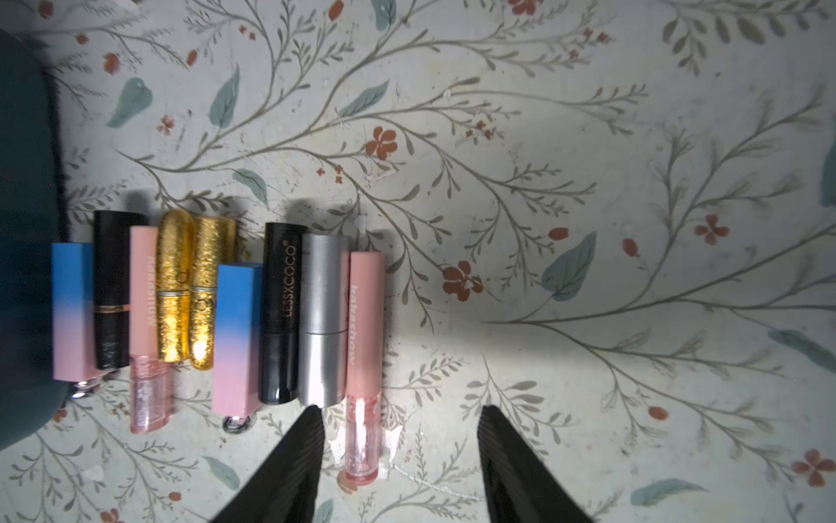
As viewed by the camera, the silver lipstick @ (323, 317) sits, relative to the gripper fingers, on the left.
To line up with the pink gloss tube @ (365, 344), the gripper should sidestep left.
